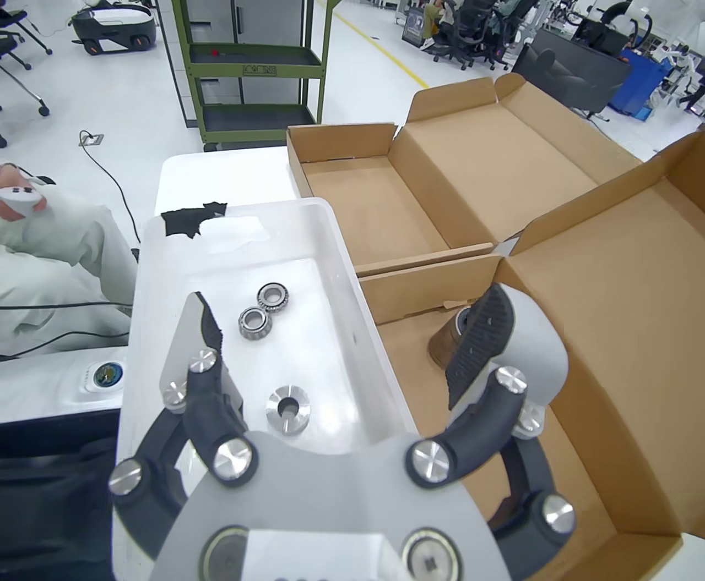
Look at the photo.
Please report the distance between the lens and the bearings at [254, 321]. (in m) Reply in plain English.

The bearings at [254, 321] sits 0.312 metres from the camera.

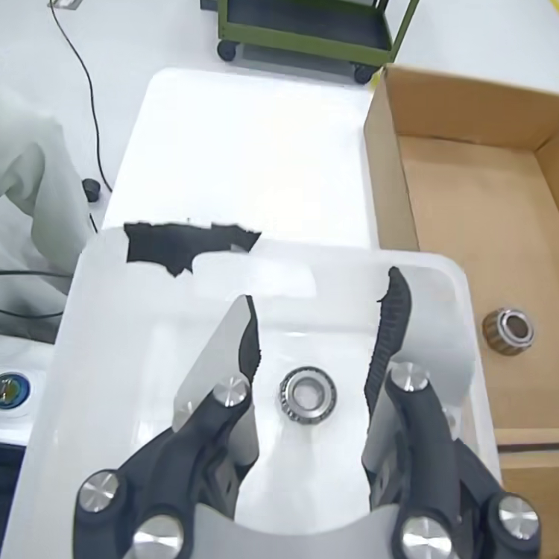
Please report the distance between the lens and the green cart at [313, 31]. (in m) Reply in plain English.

The green cart at [313, 31] sits 1.217 metres from the camera.

